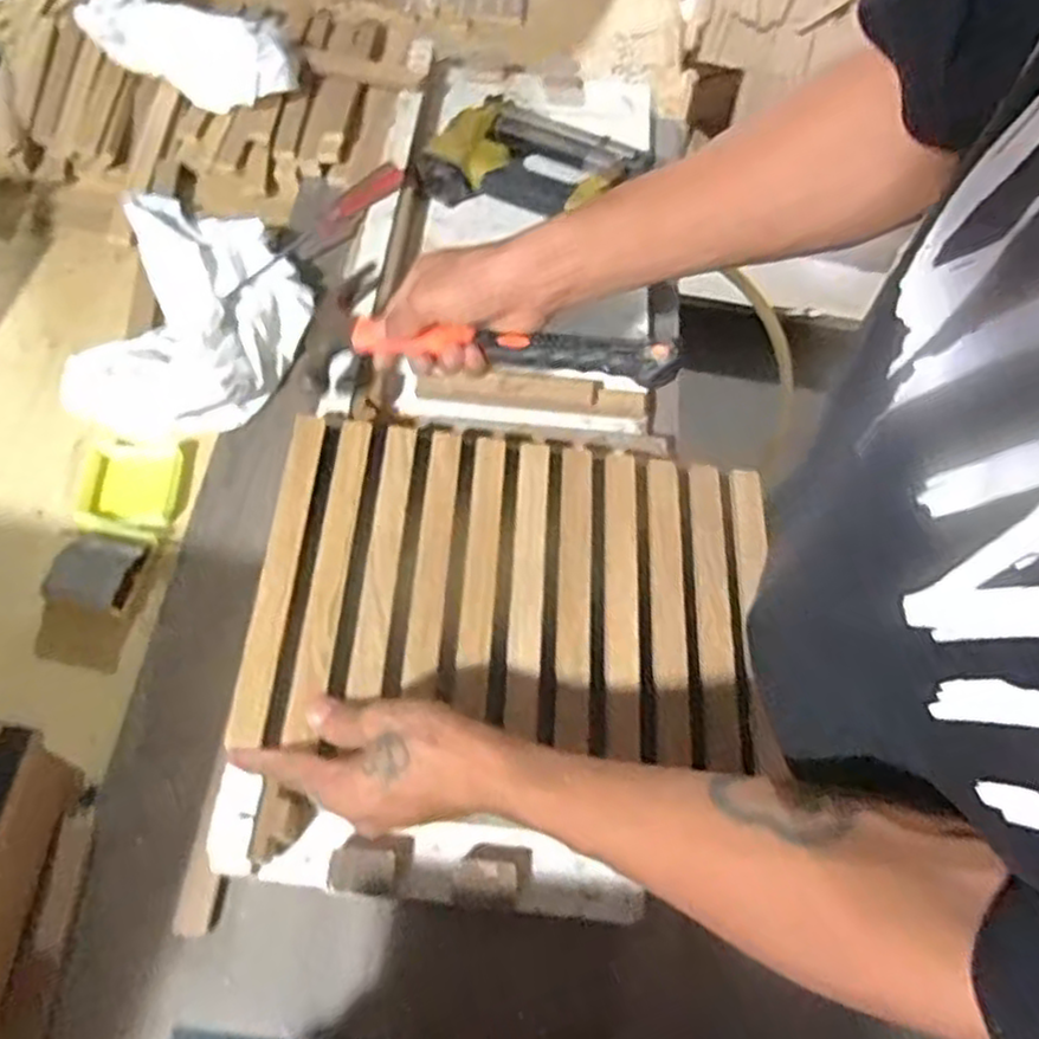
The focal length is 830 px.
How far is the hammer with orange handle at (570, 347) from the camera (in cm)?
56.3
